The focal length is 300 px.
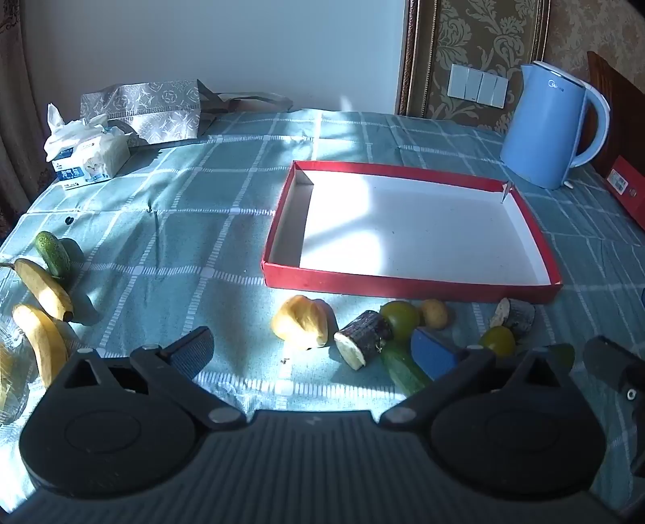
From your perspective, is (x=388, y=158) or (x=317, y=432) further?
(x=388, y=158)

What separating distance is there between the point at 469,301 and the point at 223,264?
0.808 ft

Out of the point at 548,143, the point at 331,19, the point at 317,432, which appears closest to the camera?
the point at 317,432

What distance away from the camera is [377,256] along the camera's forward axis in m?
0.31

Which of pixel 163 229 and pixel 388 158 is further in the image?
pixel 388 158

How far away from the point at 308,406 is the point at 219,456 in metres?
0.17

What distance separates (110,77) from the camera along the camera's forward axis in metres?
0.64

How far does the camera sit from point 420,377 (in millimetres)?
183

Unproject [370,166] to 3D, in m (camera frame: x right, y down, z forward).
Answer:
(0.076, -0.117, 0.379)

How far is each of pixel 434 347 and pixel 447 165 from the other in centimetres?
43.3

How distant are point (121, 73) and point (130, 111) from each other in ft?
1.24

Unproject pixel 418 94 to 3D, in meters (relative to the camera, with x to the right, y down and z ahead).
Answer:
(0.259, -0.396, 0.629)

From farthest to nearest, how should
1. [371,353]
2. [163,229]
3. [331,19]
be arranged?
[331,19], [163,229], [371,353]

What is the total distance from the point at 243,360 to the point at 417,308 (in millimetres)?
153

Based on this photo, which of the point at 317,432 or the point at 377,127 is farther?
the point at 377,127

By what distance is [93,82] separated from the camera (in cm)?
64.2

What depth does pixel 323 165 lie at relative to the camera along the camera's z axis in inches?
15.08

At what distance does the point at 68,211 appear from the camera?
373mm

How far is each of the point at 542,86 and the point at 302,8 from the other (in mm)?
548

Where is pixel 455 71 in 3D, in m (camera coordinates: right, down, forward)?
(0.350, -0.451, 0.576)

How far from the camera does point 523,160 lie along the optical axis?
44.4 centimetres

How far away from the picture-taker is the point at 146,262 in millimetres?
298

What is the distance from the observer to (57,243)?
28.4 cm
